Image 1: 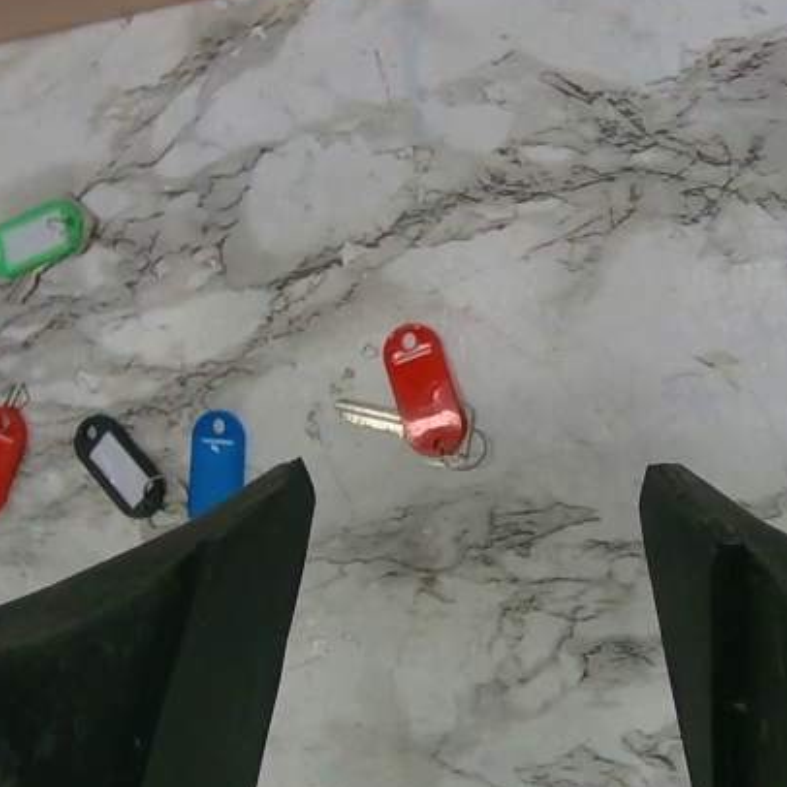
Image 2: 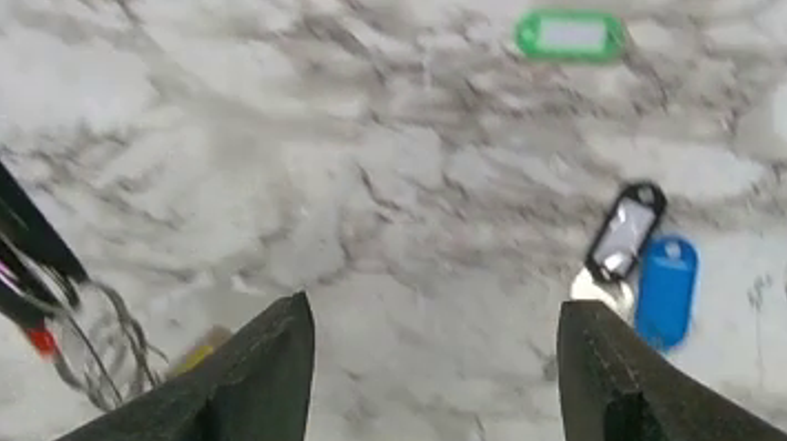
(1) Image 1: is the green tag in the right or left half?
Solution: left
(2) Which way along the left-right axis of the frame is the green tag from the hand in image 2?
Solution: right
